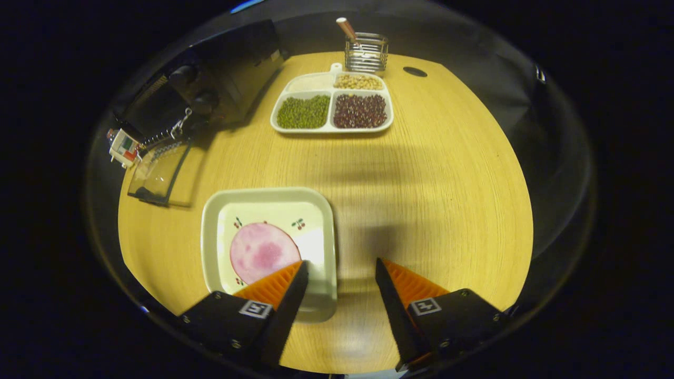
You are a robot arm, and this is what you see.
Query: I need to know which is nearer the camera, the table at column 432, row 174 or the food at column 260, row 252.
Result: the food
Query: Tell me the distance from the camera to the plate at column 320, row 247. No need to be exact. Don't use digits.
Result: fifteen centimetres
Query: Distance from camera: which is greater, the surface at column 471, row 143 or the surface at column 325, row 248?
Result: the surface at column 471, row 143
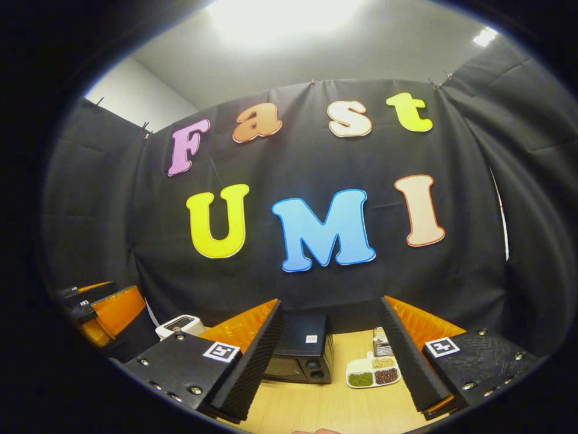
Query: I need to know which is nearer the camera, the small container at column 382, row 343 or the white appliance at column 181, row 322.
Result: the small container
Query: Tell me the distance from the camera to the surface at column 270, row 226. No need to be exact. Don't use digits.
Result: seventy-two centimetres
